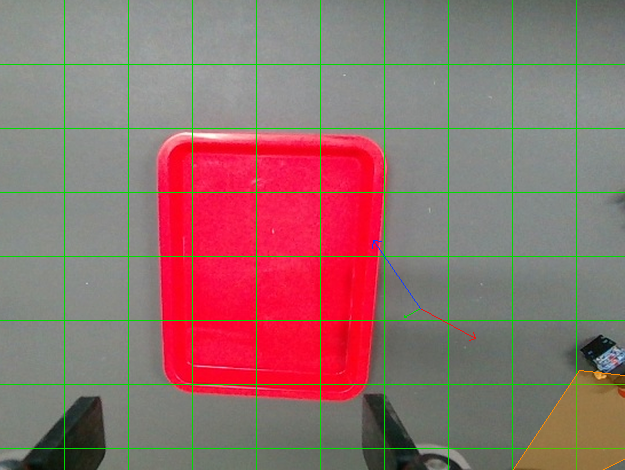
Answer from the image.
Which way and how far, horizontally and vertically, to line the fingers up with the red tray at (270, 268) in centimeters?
Right by 2.0 cm / up by 1.1 cm.

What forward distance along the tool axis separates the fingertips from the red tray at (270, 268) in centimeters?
40.3 cm.

